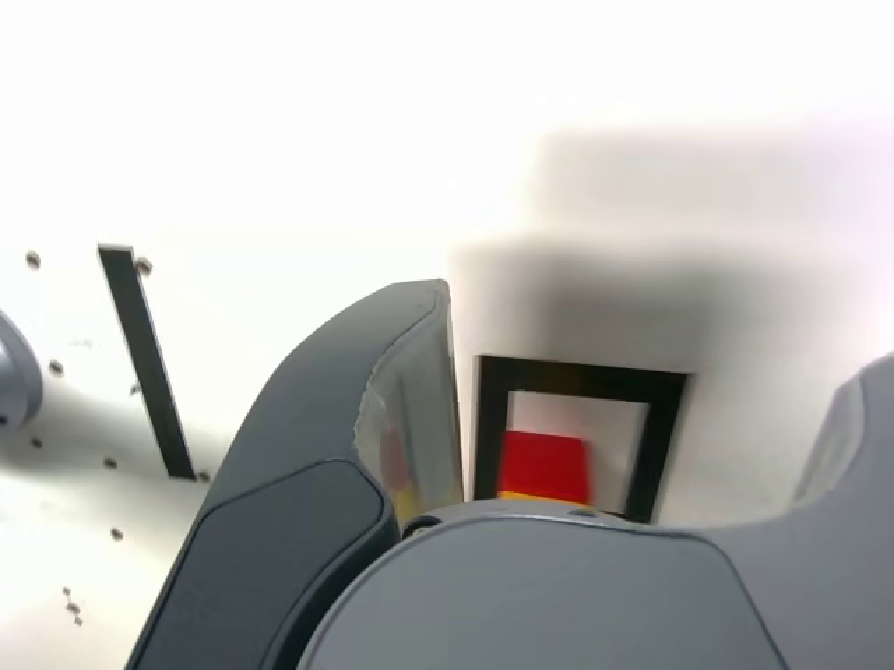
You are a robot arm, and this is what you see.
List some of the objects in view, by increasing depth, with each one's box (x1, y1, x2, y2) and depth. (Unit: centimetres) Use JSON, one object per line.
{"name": "red block", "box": [497, 431, 595, 505], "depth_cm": 25.8}
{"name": "black square frame", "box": [474, 356, 690, 523], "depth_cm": 26.1}
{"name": "black strip", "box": [624, 375, 686, 522], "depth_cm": 26.1}
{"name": "black strip", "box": [474, 356, 513, 500], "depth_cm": 26.4}
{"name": "black strip", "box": [98, 246, 196, 480], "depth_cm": 27.5}

